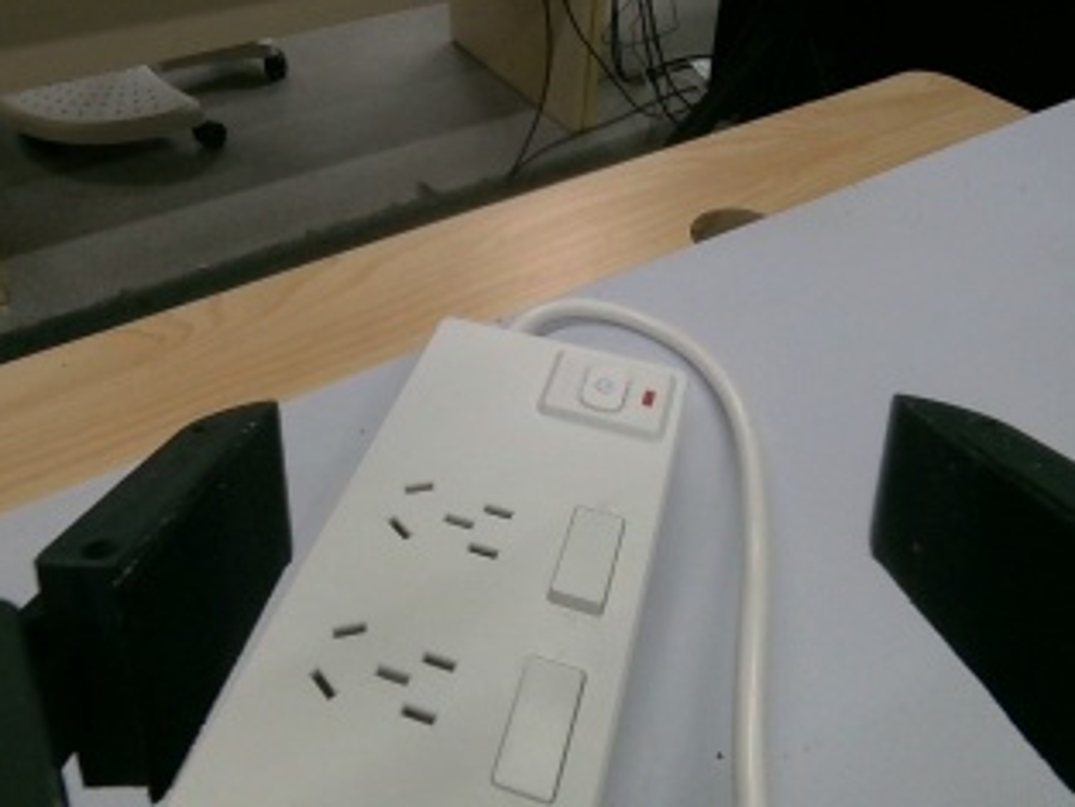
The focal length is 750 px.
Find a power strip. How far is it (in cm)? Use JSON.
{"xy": [424, 691], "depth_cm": 17.0}
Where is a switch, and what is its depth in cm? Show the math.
Position in the image: (547, 691)
Edge pixels: (510, 722), (567, 736)
Span in pixels = √((567 − 510)² + (736 − 722)²) = 59 px
Physical span ≈ 1.3 cm
Distance from the camera = focal length × physical span / span in pixels = 750 × 1.3 / 59 = 16.5 cm
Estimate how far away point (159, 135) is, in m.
1.546
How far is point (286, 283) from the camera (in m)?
0.340
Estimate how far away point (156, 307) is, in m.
1.266
